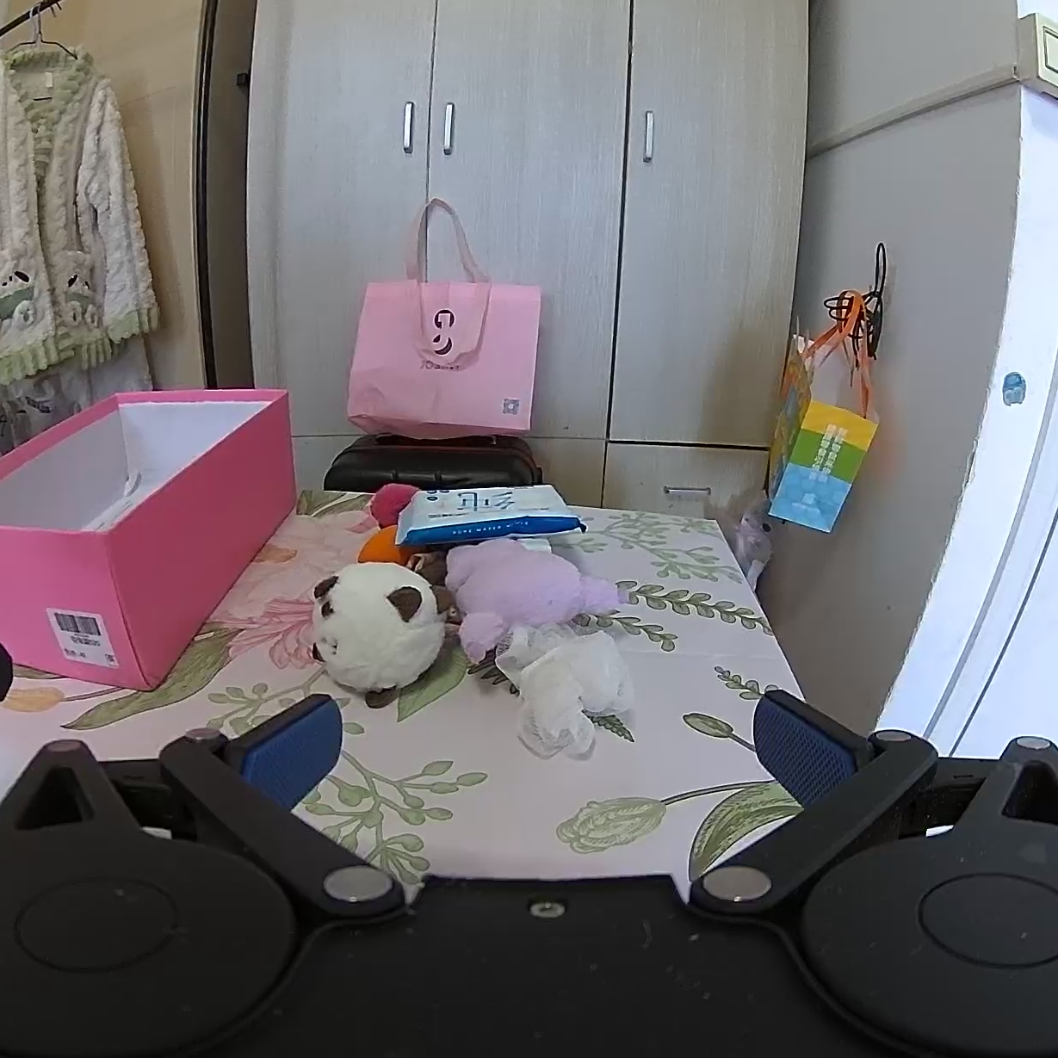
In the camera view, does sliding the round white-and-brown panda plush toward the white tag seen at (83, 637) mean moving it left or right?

left

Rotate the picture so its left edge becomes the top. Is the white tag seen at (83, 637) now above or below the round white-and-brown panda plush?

above

